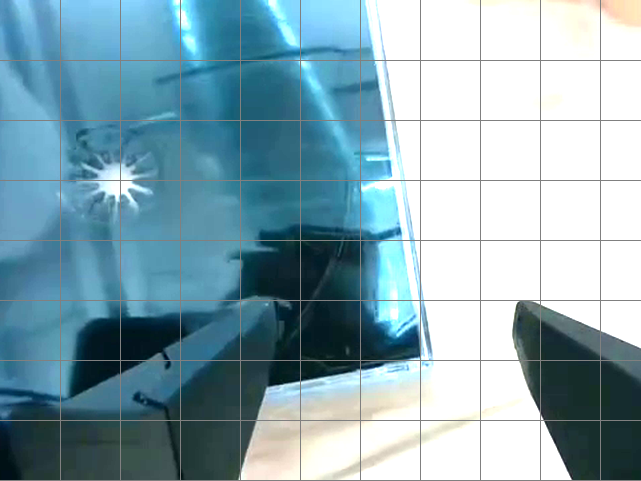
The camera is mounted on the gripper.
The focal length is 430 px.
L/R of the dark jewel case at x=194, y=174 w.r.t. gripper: left
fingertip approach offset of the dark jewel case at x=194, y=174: 20 millimetres
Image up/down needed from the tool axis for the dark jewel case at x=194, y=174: up
